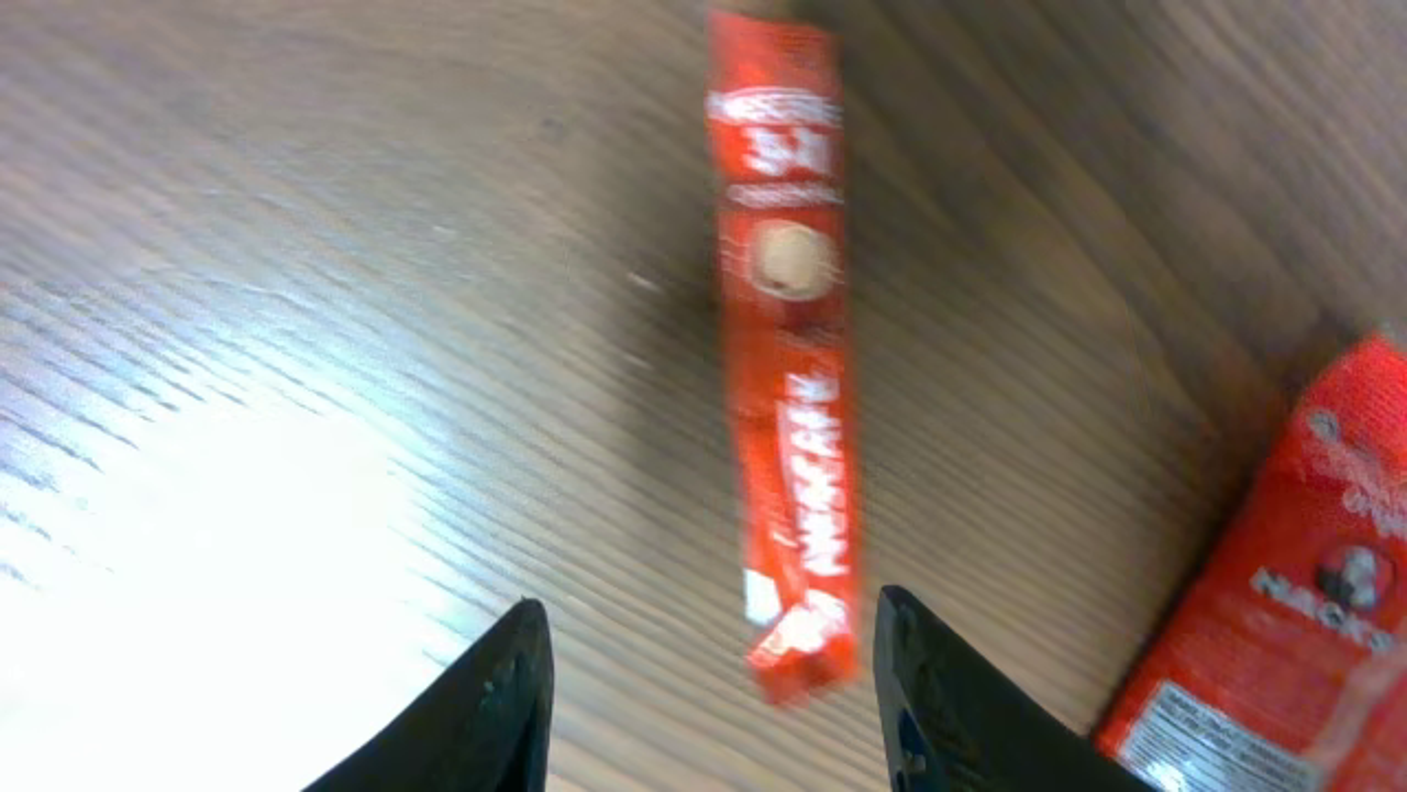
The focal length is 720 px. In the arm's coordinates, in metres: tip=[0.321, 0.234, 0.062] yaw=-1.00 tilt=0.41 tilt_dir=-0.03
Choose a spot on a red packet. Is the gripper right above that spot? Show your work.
Red packet: at (774, 100)
Going straight down, the gripper lands at: (622, 515)
Error right in the image ~ 0.028 m
Error up in the image ~ 0.089 m
Image right, in the arm's axes = (cos(yaw), sin(yaw)) = (cos(-1.00), sin(-1.00)) = (0.540, -0.841)
Image up, in the arm's axes = (-sin(yaw), cos(yaw)) = (0.841, 0.540)
Move = error right * image right + error up * image up = 0.028 * (0.540, -0.841) + 0.089 * (0.841, 0.540) = (0.090, 0.025) m
Target = tip + move = (0.321, 0.234) + (0.090, 0.025) = (0.411, 0.259) m
Length of the move = sqrt(0.090**2 + 0.025**2) = 0.093 m
Lined up (within 0.02 m)? 0.093 >= 0.02, so no
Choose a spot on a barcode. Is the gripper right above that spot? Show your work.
Barcode: at (1190, 749)
Going straight down, the gripper lands at: (622, 515)
Error right in the image ~ 0.149 m
Error up in the image ~ -0.066 m
Image right, in the arm's axes = (cos(yaw), sin(yaw)) = (cos(-1.00), sin(-1.00)) = (0.540, -0.841)
Image up, in the arm's axes = (-sin(yaw), cos(yaw)) = (0.841, 0.540)
Move = error right * image right + error up * image up = 0.149 * (0.540, -0.841) + (-0.066) * (0.841, 0.540) = (0.025, -0.161) m
Target = tip + move = (0.321, 0.234) + (0.025, -0.161) = (0.346, 0.073) m
Length of the move = sqrt(0.025**2 + (-0.161)**2) = 0.163 m
Lined up (within 0.02 m)? 0.163 >= 0.02, so no
